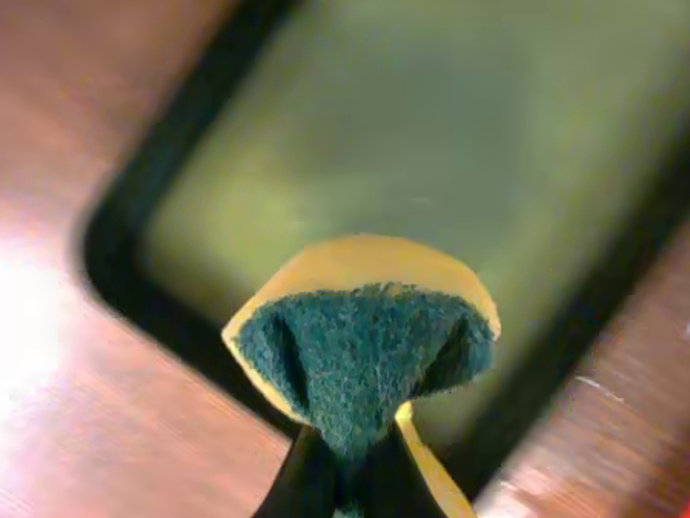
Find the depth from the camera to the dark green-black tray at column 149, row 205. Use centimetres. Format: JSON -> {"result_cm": 22.5}
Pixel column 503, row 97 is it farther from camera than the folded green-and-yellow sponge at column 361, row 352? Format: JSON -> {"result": true}
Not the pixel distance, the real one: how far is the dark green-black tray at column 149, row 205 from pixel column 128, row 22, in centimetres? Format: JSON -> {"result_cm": 8.7}
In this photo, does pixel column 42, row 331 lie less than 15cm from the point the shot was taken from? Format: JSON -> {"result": false}
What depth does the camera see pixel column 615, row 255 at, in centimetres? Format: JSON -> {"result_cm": 21.9}
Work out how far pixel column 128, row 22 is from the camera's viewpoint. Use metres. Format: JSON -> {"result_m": 0.231}
